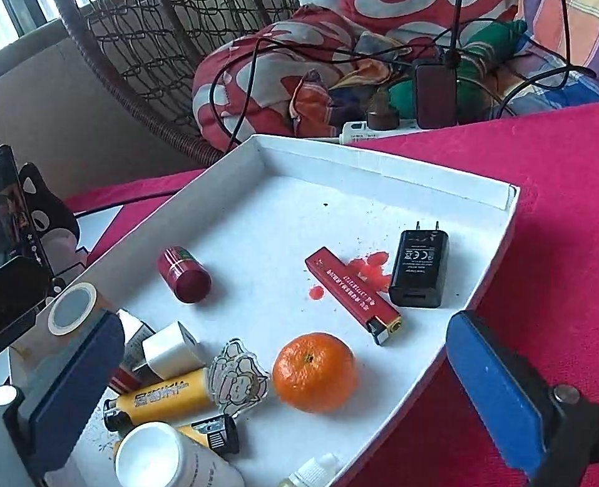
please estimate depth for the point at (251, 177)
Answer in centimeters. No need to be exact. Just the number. 37
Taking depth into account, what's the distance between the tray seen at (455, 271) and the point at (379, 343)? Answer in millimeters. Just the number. 63
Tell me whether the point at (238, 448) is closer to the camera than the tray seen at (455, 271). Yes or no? Yes.
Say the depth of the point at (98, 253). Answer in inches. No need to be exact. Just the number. 15
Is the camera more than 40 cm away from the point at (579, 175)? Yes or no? No.
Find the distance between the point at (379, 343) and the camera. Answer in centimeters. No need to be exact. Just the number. 20
